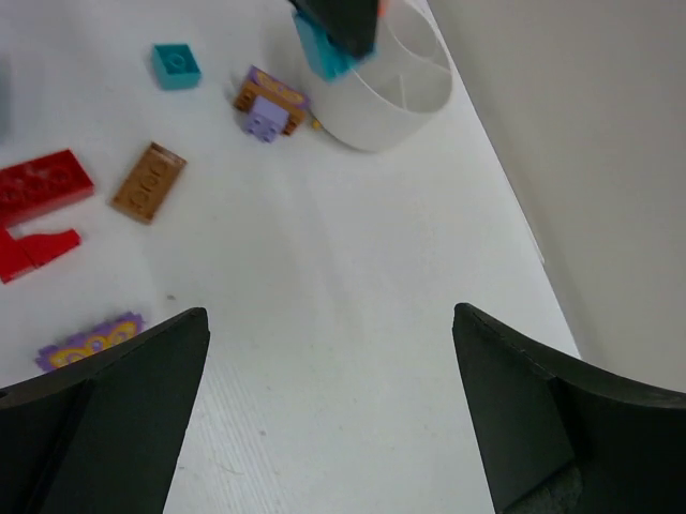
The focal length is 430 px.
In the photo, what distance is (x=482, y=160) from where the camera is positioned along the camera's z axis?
60.0 cm

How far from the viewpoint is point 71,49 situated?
0.339 meters

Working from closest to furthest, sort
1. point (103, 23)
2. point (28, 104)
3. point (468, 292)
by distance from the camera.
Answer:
1. point (28, 104)
2. point (103, 23)
3. point (468, 292)

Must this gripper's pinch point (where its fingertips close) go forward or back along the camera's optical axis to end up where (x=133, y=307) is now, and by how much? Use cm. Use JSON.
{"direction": "forward", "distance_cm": 16.2}

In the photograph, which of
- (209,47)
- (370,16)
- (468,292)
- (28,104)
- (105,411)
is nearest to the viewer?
(105,411)

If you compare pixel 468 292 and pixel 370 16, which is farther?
pixel 468 292

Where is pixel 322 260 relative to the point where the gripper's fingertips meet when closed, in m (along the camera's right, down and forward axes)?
(-0.017, -0.019, 0.262)

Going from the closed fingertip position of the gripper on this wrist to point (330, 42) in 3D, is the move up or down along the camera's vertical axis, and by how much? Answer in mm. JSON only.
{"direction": "up", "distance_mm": 125}

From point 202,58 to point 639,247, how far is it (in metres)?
0.552

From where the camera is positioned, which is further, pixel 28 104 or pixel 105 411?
pixel 28 104

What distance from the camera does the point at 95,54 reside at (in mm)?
349

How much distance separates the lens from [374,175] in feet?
1.574

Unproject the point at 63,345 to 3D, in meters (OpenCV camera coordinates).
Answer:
(-0.178, 0.054, 0.265)

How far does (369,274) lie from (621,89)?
1.235 feet

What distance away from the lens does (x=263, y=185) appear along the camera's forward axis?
0.399m

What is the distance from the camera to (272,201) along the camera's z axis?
0.399 meters

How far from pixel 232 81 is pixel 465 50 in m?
0.395

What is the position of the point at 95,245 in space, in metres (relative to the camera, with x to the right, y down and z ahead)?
(-0.184, -0.011, 0.310)

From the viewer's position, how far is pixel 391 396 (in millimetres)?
410

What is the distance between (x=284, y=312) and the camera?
375mm

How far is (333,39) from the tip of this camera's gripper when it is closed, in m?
0.134

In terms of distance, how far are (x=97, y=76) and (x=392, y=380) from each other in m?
0.375

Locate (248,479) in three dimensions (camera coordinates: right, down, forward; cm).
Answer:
(-7.4, 16.7, 32.0)

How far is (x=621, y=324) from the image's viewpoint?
1.871 ft

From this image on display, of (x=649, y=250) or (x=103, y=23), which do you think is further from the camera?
(x=649, y=250)

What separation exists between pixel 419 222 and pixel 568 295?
28.3 cm

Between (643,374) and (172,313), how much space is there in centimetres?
59.8
